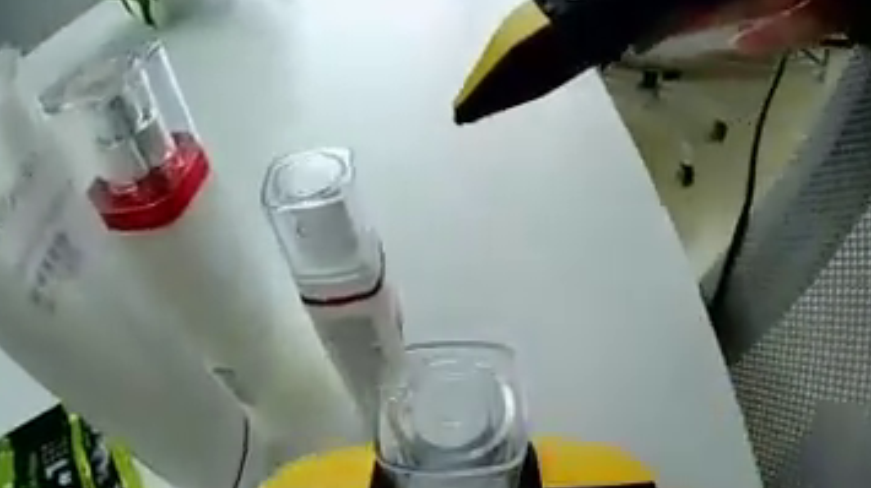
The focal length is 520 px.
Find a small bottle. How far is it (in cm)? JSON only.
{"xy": [334, 253], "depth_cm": 15.2}
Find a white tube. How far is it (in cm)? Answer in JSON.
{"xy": [35, 256], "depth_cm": 9.3}
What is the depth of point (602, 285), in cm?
26.1
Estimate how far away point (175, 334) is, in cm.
15.0
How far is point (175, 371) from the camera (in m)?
0.14
